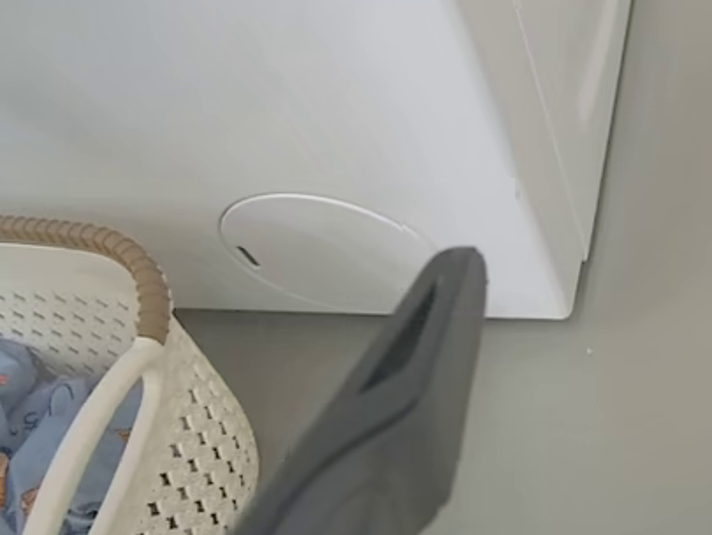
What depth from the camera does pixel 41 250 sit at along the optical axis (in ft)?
1.467

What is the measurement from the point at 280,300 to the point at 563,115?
0.181 metres

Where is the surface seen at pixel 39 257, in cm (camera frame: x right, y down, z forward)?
(-13.8, -0.7, 45.2)

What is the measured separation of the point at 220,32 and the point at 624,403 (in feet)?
0.810

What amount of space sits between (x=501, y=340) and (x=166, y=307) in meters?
0.166

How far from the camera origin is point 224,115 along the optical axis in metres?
0.352

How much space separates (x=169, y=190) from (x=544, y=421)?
199mm

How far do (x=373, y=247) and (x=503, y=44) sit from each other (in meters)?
0.129

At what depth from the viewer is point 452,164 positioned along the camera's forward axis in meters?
0.335

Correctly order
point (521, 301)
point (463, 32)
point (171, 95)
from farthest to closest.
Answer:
point (521, 301)
point (171, 95)
point (463, 32)

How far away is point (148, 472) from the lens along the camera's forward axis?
0.370m

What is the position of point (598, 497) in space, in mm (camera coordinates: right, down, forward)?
(106, 104, 397)

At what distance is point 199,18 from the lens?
30.6 centimetres

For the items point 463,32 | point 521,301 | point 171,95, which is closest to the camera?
point 463,32

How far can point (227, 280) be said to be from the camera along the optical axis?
48.2 centimetres

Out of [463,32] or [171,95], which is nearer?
[463,32]

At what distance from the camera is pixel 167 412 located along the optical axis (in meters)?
0.382

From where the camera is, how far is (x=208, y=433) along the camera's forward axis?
413 millimetres

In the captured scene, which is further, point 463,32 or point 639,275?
point 639,275

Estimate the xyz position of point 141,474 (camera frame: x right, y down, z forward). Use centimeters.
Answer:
(-7.4, 7.3, 36.5)

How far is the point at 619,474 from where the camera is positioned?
398mm

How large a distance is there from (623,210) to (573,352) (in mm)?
88
